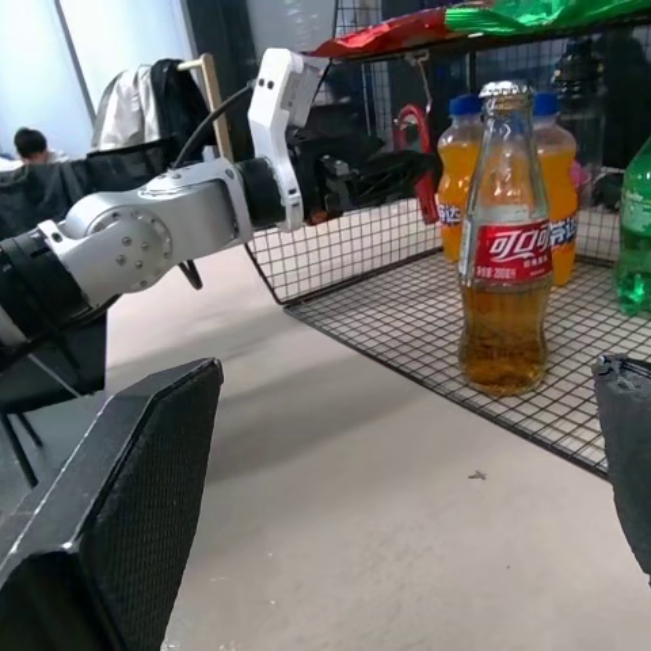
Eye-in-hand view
Give the 3D coordinates of the bottle relative to the camera origin, in centimeters, with the axis convention x forward, y right, z up.
(29.4, 8.2, 3.8)
